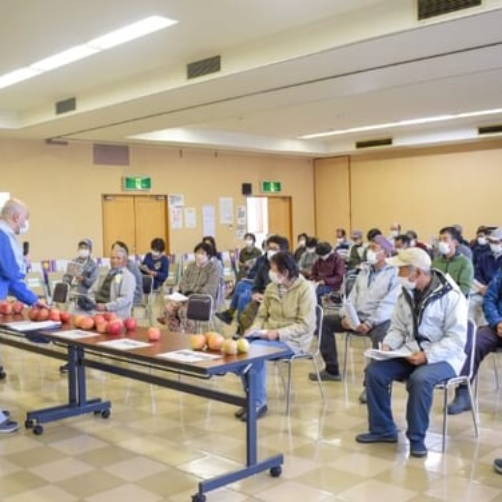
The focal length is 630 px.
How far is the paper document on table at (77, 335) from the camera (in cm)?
419.5
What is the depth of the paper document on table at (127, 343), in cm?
383.0
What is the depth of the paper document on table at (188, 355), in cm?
339.1
